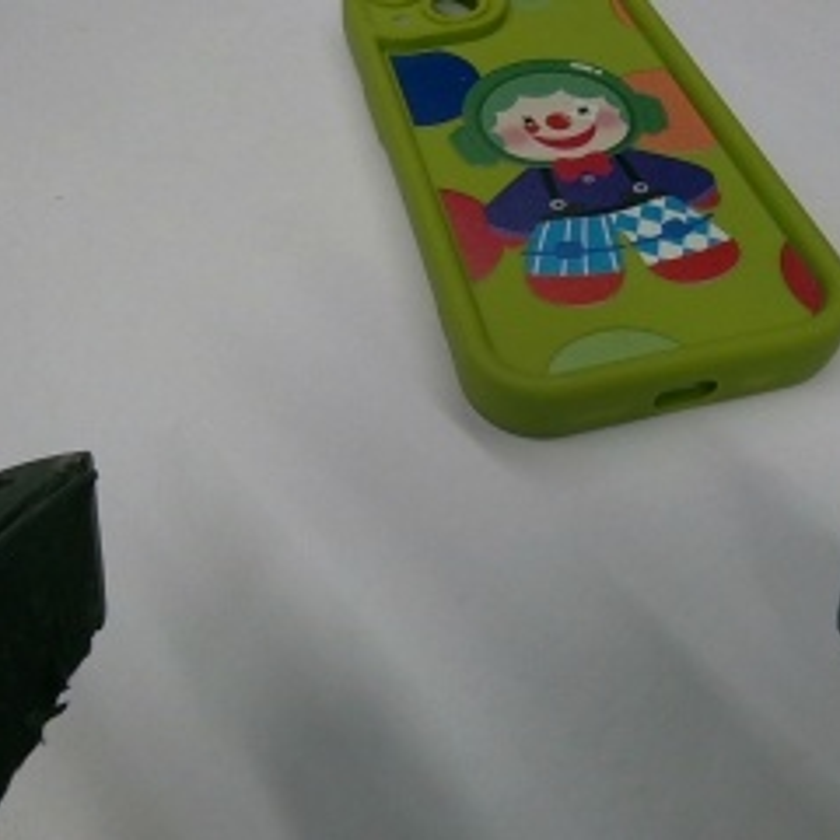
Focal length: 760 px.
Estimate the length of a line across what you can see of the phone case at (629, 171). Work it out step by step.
True span ≈ 7.3 cm
Endpoints: (421, 240), (744, 134)
Span in the image = √((744 - 421)² + (240 - 134)²) = 340 px
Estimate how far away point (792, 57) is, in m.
0.192
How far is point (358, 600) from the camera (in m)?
0.126
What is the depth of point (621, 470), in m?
0.135
